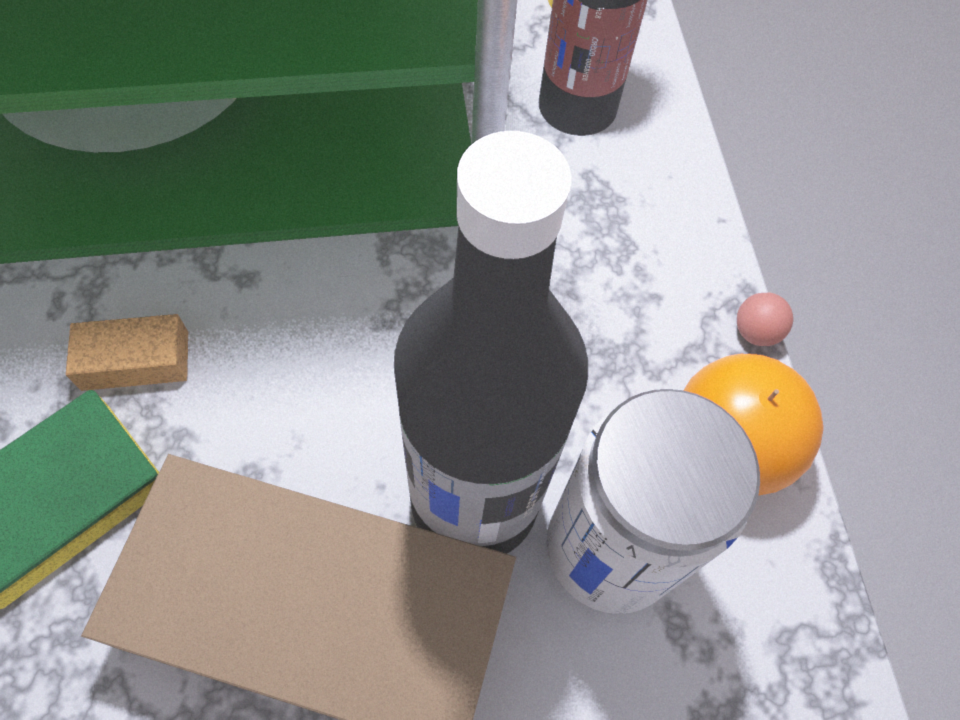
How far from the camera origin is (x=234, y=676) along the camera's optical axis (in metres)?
0.396

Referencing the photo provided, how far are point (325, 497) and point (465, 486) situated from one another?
0.167 m

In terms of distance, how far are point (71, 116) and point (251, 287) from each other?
182 millimetres

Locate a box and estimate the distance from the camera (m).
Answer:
[127,352], 0.495 m

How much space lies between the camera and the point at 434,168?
578 mm

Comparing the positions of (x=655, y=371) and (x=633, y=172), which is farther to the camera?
(x=633, y=172)

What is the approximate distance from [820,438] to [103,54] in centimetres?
43.4

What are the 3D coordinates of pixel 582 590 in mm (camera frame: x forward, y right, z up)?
(440, 54, -122)

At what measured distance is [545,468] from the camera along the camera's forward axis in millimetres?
350

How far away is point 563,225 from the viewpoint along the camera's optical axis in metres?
0.577

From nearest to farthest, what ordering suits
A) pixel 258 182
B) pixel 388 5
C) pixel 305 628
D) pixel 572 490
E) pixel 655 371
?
pixel 572 490 → pixel 305 628 → pixel 388 5 → pixel 655 371 → pixel 258 182

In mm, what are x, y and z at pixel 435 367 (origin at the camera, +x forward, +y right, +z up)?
(291, -16, -3)

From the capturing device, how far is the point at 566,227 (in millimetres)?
577

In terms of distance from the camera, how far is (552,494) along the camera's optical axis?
494 millimetres

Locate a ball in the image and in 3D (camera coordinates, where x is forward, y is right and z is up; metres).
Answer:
(764, 319), at (0.515, 0.176, 0.025)

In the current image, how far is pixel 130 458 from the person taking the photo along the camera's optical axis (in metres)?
0.467

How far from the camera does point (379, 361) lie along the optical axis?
52.7cm

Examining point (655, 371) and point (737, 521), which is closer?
point (737, 521)

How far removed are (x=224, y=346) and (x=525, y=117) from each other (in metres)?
0.276
